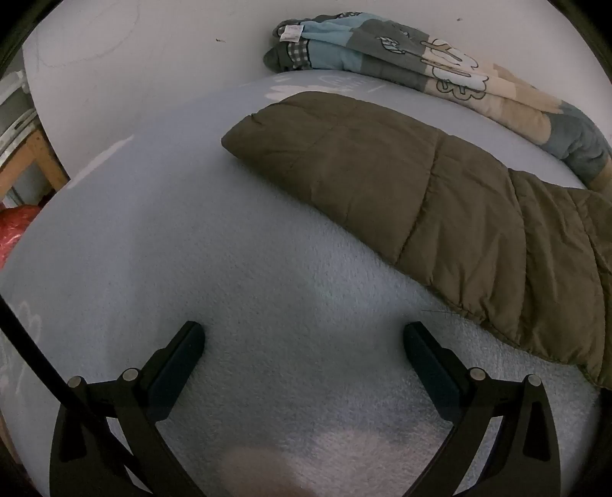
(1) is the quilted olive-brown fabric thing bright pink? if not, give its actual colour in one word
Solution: olive
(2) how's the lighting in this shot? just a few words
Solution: dim and soft, a bit dull
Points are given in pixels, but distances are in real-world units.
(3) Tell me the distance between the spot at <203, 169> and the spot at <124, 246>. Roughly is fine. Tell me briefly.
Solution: roughly 90 mm
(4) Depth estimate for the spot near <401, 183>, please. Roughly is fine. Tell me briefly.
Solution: Maybe 119 mm.
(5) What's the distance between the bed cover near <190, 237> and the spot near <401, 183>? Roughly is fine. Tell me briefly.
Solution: My estimate is 129 mm.
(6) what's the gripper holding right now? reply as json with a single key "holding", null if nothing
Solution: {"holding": null}
